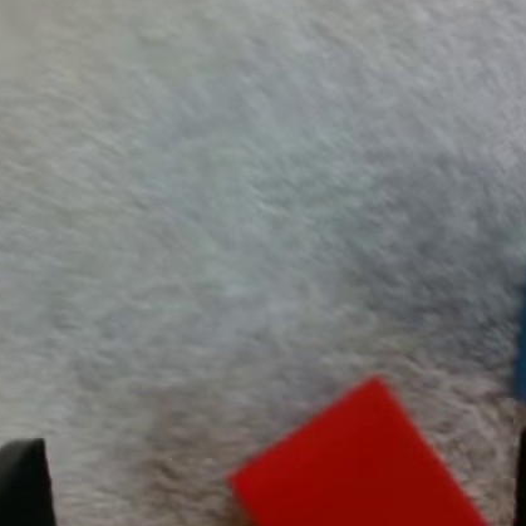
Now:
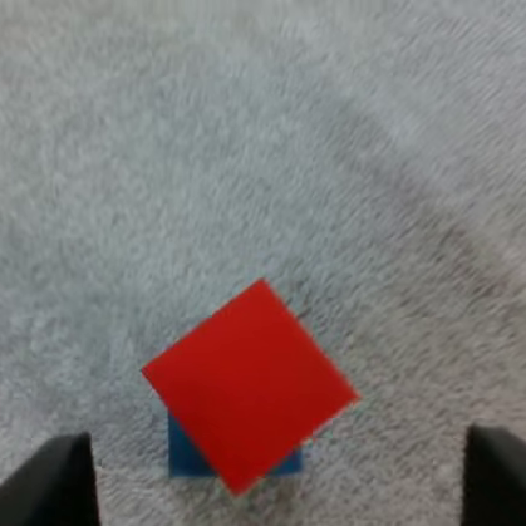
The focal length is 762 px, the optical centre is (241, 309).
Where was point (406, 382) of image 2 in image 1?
out of view
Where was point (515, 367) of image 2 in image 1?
out of view
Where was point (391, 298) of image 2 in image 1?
out of view
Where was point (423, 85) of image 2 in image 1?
out of view
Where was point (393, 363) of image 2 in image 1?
out of view
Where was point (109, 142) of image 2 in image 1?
out of view
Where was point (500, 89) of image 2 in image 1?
out of view
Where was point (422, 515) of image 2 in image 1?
out of view
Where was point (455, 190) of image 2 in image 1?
out of view
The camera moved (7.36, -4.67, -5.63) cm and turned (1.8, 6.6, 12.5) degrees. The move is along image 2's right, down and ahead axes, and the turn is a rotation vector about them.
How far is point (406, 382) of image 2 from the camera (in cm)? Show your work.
In image 1: out of view, so can't triangulate
Estimated depth ≈ 27.7 cm
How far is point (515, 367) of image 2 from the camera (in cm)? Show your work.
In image 1: out of view, so can't triangulate
Estimated depth ≈ 28.0 cm
